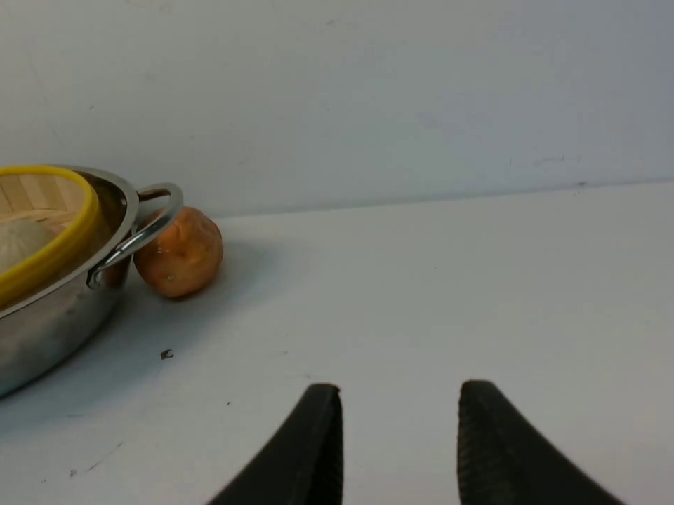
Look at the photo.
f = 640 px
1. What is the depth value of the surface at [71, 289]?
The estimated depth of the surface at [71, 289] from the camera is 380 millimeters.
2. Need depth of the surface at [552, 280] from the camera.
The distance between the lens and the surface at [552, 280] is 443 millimeters.
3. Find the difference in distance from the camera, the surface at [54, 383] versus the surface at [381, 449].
The offset in depth of the surface at [54, 383] relative to the surface at [381, 449] is 77 millimeters.
